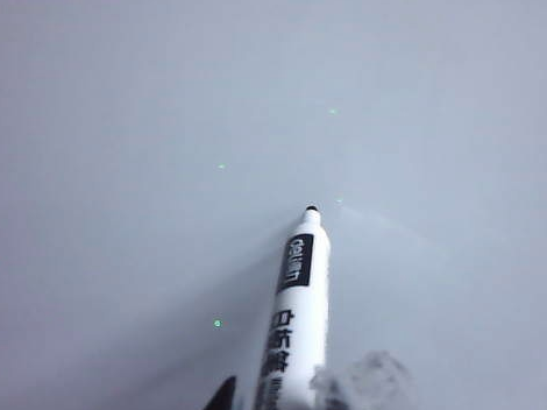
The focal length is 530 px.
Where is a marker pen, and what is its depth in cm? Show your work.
Position in the image: (297, 330)
Opposite edges: (268, 331), (325, 342)
Apparent size = √((325 - 268)² + (342 - 331)²) = 58 px
True size ≈ 1.3 cm
Depth = focal length × true size / apparent size = 530 × 1.3 / 58 = 11.9 cm
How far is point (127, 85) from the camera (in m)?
0.206
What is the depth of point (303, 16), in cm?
19.6
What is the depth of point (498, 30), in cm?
17.8
